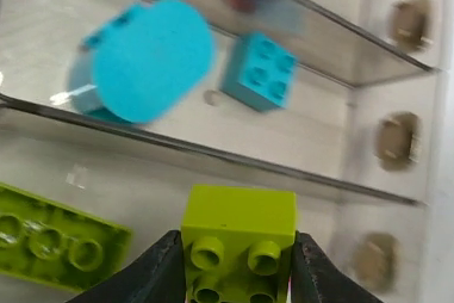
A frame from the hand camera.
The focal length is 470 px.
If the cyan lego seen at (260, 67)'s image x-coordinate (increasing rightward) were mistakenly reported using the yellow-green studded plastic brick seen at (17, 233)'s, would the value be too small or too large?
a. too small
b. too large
a.
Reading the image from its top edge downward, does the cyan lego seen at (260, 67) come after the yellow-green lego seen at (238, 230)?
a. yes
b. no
b.
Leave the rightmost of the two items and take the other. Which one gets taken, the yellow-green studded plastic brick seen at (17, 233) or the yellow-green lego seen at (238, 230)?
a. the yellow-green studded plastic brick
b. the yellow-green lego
a.
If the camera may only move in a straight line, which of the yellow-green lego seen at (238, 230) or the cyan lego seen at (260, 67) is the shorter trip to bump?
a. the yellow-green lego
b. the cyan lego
a.
